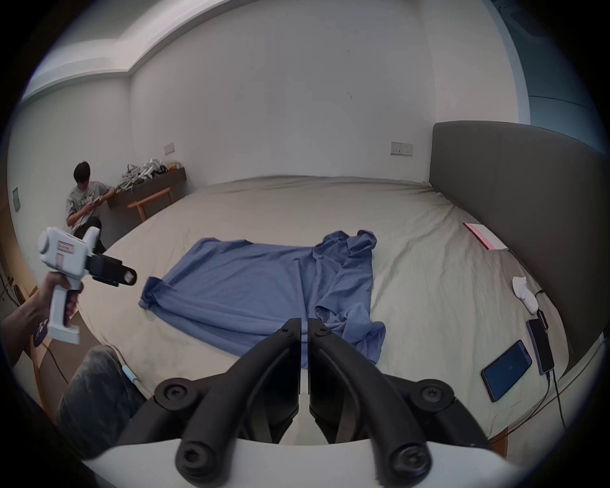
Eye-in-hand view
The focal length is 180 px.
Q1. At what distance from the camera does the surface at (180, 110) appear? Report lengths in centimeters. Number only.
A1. 113.8

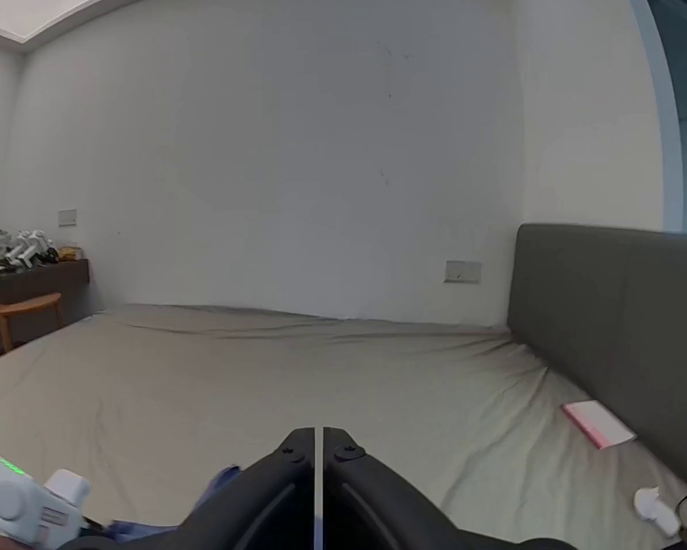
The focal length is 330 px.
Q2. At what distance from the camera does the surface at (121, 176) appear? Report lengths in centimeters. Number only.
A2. 141.2

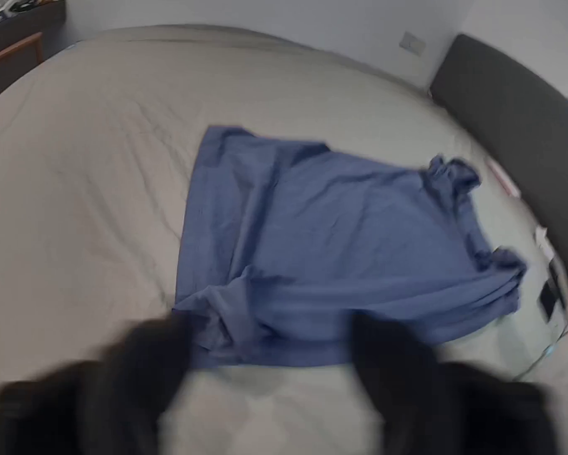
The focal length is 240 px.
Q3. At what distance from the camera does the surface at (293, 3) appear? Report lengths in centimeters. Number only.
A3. 79.3

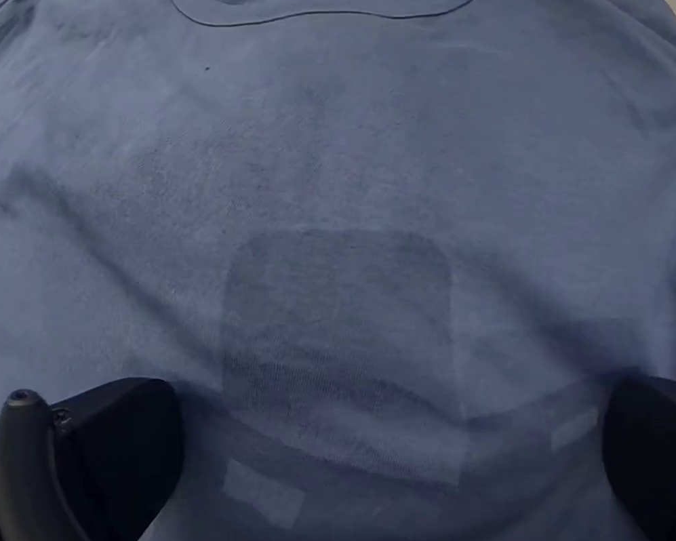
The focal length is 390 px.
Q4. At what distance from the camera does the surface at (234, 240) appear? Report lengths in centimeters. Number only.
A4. 14.7

